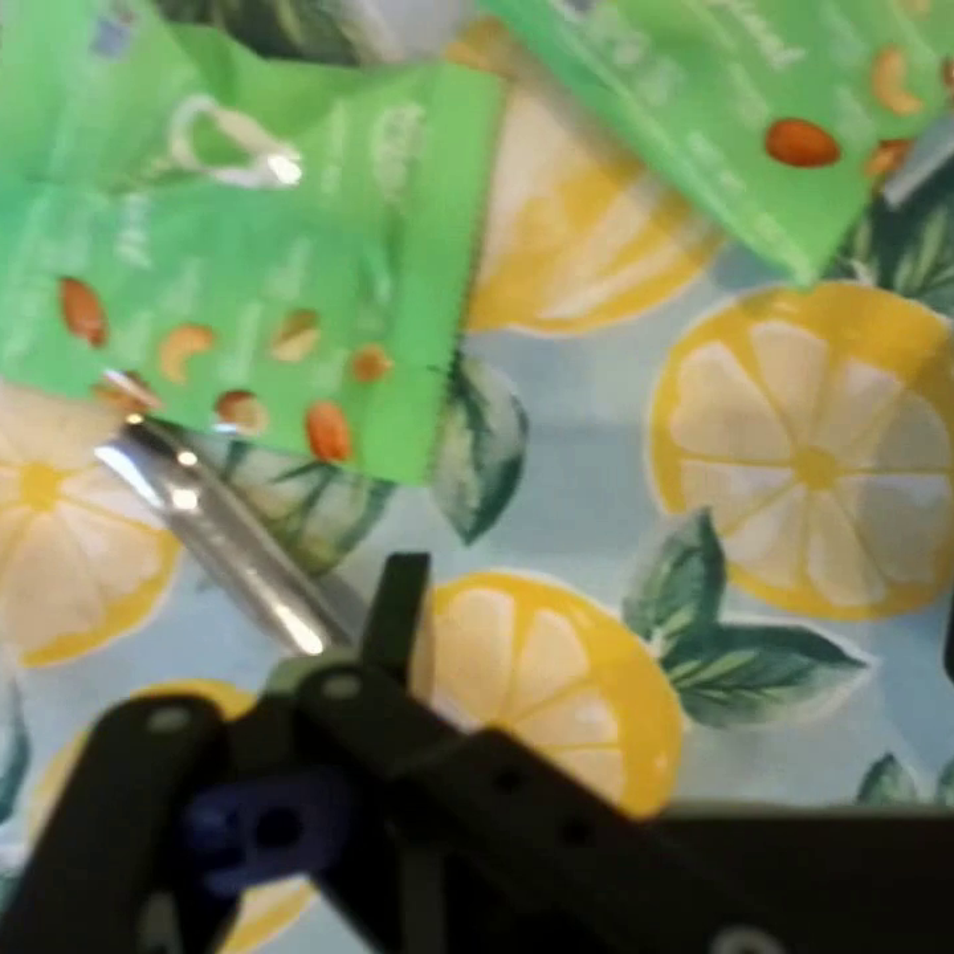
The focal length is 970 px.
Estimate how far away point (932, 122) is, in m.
0.205
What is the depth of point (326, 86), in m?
0.189
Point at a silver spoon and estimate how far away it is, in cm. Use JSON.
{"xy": [233, 537], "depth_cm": 21.7}
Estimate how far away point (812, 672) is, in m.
0.228
